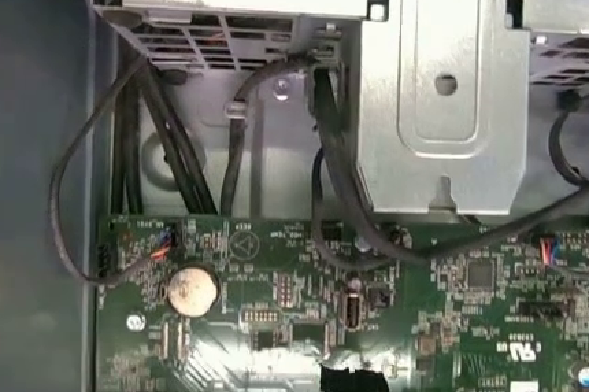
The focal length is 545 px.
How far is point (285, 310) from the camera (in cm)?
23.1
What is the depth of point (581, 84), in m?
0.24
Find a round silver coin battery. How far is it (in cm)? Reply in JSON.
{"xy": [193, 287], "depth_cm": 22.2}
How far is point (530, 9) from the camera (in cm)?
15.5
